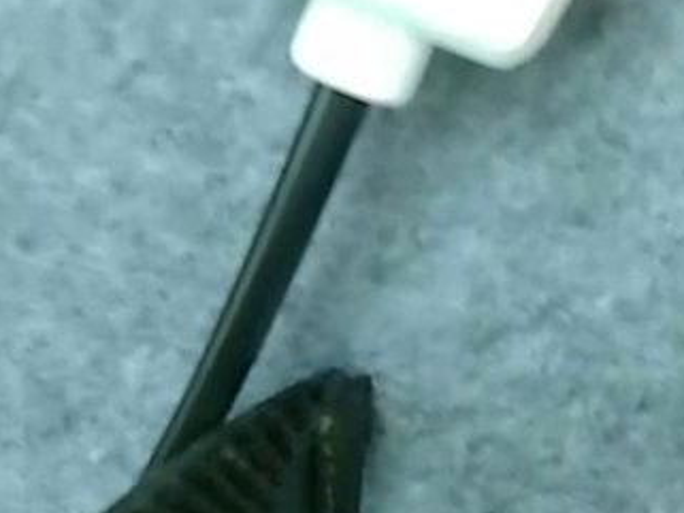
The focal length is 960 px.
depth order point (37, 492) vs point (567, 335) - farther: Point (37, 492).
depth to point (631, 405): 5.8 in.
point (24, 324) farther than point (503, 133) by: 0.9 in.
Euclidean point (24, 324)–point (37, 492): 1.2 in.
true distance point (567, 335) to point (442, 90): 1.7 in.
